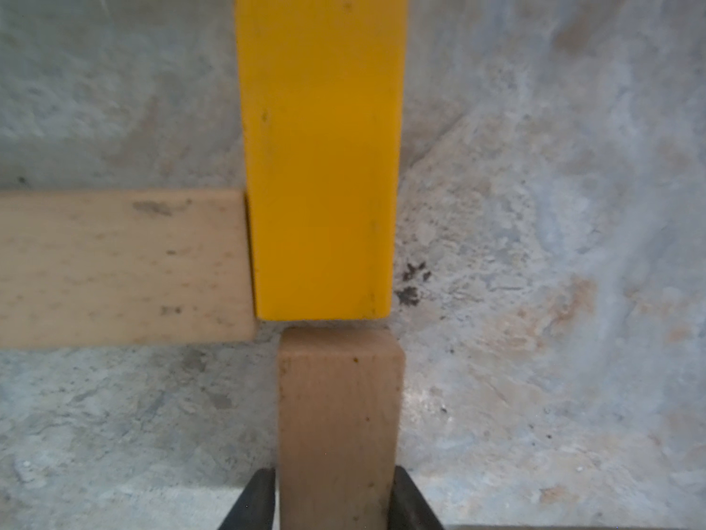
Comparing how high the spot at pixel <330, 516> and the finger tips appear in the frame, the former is lower.
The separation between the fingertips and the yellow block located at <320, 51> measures 0.099 m.
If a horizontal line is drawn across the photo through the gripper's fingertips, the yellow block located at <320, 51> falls above it.
